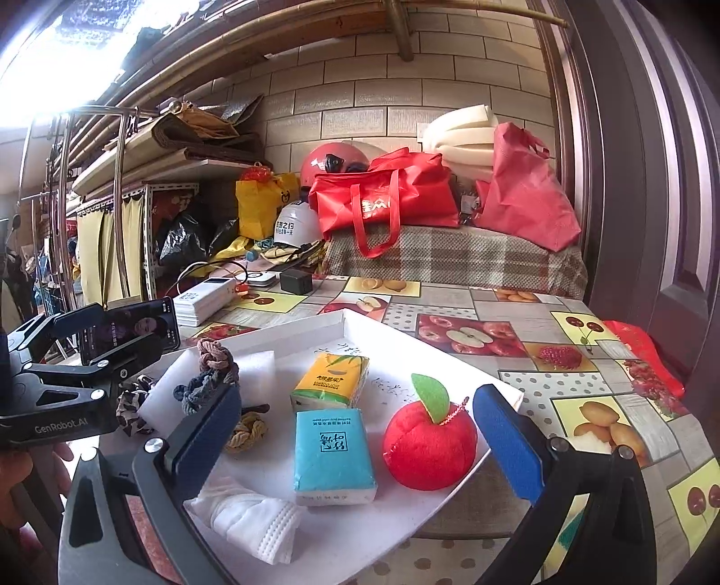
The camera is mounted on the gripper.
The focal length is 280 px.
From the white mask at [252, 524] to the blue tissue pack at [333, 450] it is 7 centimeters.
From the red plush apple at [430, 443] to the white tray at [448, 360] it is 12 centimeters.
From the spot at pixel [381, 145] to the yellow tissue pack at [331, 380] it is 99 centimeters.
